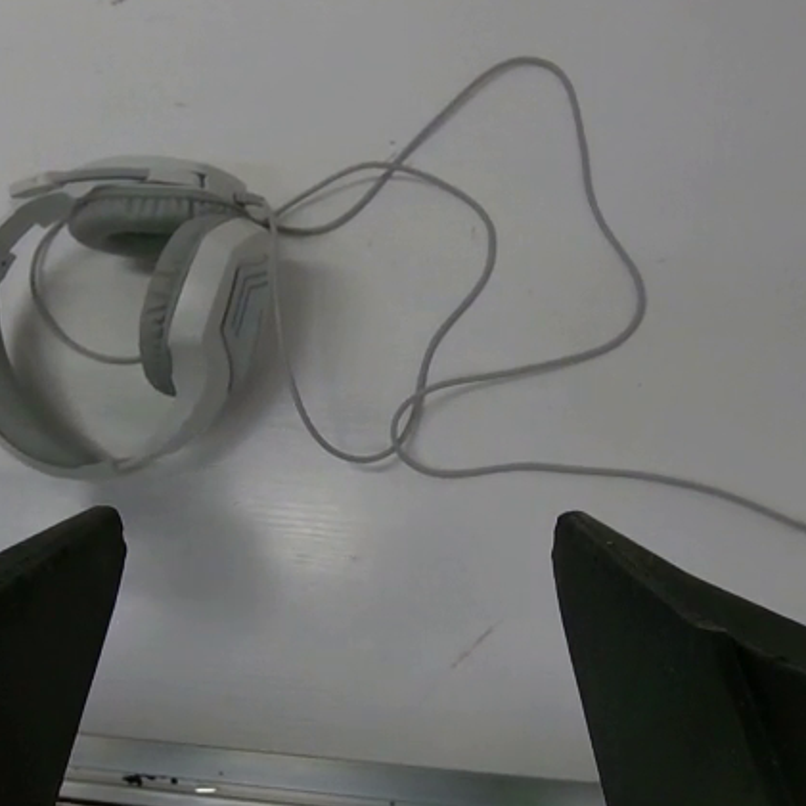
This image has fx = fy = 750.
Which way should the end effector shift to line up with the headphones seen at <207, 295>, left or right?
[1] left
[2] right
[1]
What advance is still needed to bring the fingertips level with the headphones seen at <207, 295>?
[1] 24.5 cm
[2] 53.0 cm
[1]
